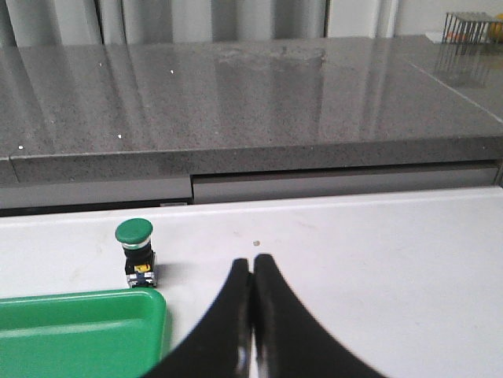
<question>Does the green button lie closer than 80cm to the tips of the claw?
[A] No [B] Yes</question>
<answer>B</answer>
